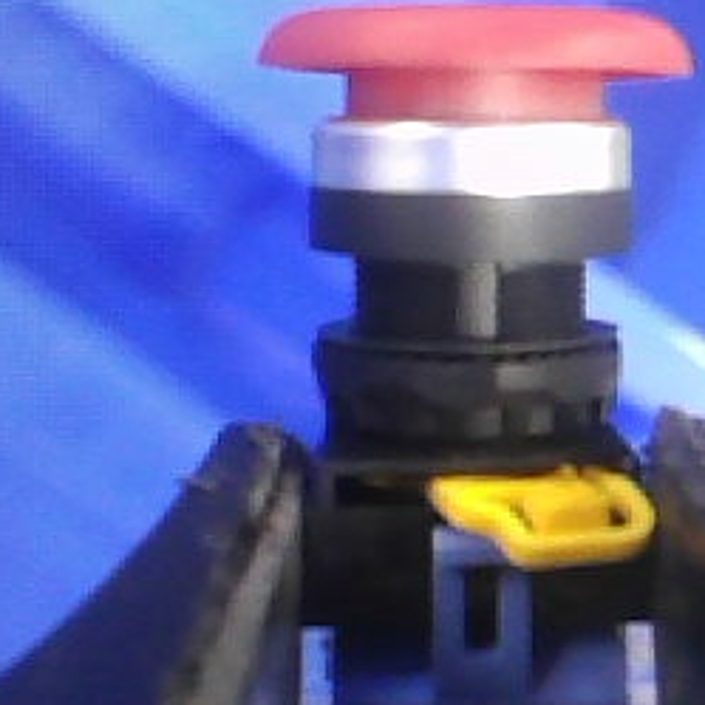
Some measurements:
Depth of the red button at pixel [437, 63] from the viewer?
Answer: 0.112 m
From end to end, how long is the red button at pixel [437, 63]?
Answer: 0.036 m
